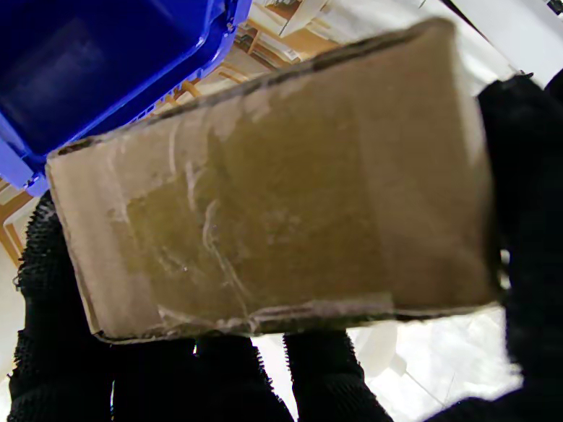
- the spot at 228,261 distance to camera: 3.1 in.
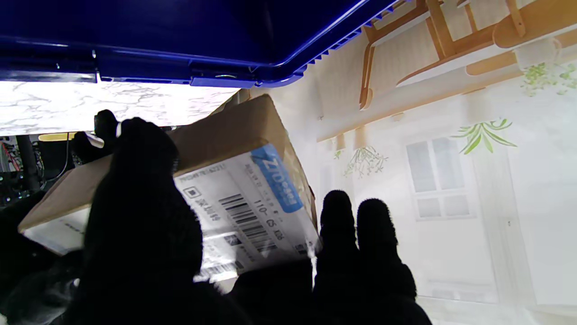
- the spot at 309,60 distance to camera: 9.6 in.
